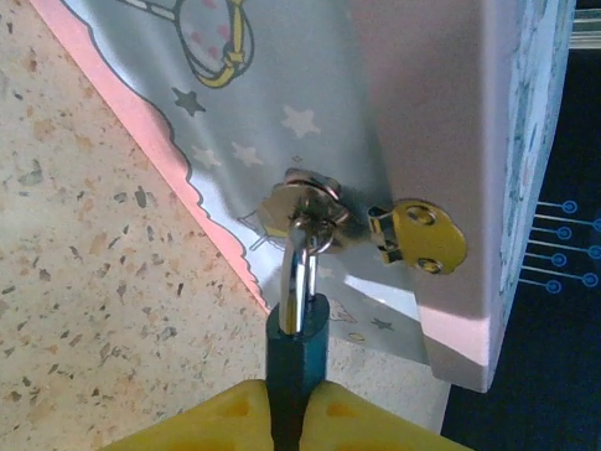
How far is the brass hinged hasp plate at x=419, y=237 from me, looking through this camera? -> In camera coordinates, the brass hinged hasp plate at x=419, y=237 has a depth of 3.3 in.
Not the pixel distance, the real one: how far is the pale blue cartoon box at x=404, y=87 from the small dark teal padlock at x=295, y=340? -> Measured in 3D, the distance from the pale blue cartoon box at x=404, y=87 to the small dark teal padlock at x=295, y=340 is 1.8 in.
Work out whether the pale blue cartoon box at x=404, y=87 or the small dark teal padlock at x=295, y=340 is the more distant one. -> Looking at the pale blue cartoon box at x=404, y=87 and the small dark teal padlock at x=295, y=340, the one further back is the small dark teal padlock.
Check whether the distance from the camera to point x=161, y=400 is below 10 in. Yes or no? -> yes
If I'm looking through this camera, how far away is point x=379, y=384? -> The z-distance from the camera to point x=379, y=384 is 12.4 in.
Ranking point x=428, y=243 and point x=148, y=265 by distance from the camera, which comes out farther? -> Between point x=428, y=243 and point x=148, y=265, the object deeper in the scene is point x=148, y=265.
I need to know which of point x=281, y=166 and point x=145, y=200 is farther from the camera. -> As for point x=281, y=166 and point x=145, y=200, the farther away is point x=145, y=200.
